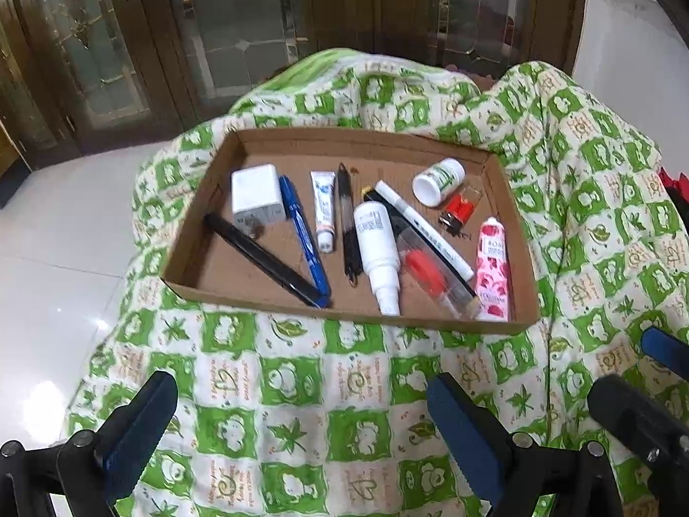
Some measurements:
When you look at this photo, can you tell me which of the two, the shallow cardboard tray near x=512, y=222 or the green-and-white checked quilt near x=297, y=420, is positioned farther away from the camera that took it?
The shallow cardboard tray is farther.
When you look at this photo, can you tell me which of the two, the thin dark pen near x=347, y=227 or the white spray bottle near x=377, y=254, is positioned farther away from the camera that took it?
The thin dark pen is farther.
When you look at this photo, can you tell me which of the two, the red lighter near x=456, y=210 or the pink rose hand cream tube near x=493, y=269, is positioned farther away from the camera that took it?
The red lighter is farther.
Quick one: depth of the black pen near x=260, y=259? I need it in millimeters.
248 millimeters from the camera.
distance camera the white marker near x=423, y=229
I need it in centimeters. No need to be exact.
About 25 centimeters.
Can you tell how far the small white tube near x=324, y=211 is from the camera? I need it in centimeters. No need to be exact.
Looks like 27 centimeters.
